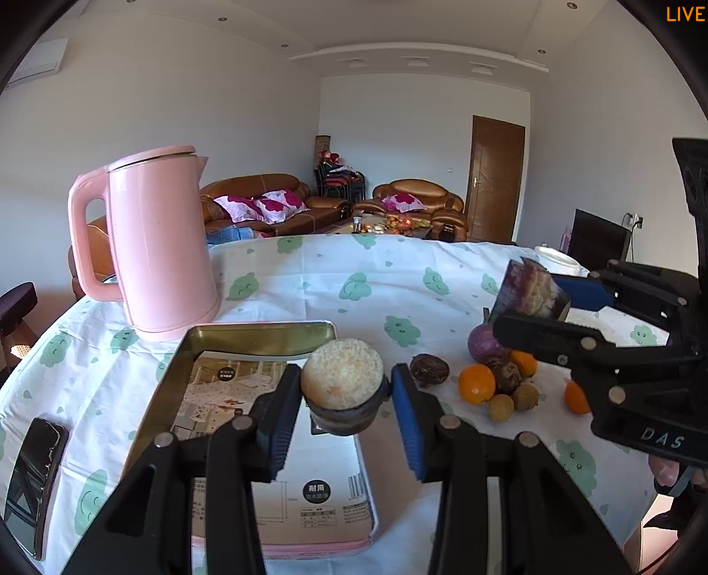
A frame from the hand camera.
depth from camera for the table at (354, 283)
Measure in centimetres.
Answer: The table at (354, 283) appears at a camera distance of 42.4 cm.
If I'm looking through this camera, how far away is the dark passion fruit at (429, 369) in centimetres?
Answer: The distance from the camera to the dark passion fruit at (429, 369) is 23.4 cm.
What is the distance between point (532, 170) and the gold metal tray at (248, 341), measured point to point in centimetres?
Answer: As the crow flies, point (532, 170) to the gold metal tray at (248, 341) is 445.8 cm.
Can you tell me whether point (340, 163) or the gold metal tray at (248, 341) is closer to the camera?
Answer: Comparing point (340, 163) and the gold metal tray at (248, 341), the smaller distance from the camera belongs to the gold metal tray at (248, 341).
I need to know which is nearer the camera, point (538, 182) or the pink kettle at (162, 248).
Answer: The nearer to the camera, of point (538, 182) and the pink kettle at (162, 248), is the pink kettle at (162, 248).
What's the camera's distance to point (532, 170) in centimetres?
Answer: The depth of point (532, 170) is 298.2 cm.
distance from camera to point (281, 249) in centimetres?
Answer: The estimated depth of point (281, 249) from the camera is 43.7 cm.
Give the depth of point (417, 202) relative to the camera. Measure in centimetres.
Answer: The camera sees point (417, 202) at a depth of 333.3 cm.
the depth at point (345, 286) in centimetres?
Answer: Measured from the camera, point (345, 286) is 42.0 cm away.
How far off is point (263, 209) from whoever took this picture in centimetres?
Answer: The distance from the camera to point (263, 209) is 245.8 cm.
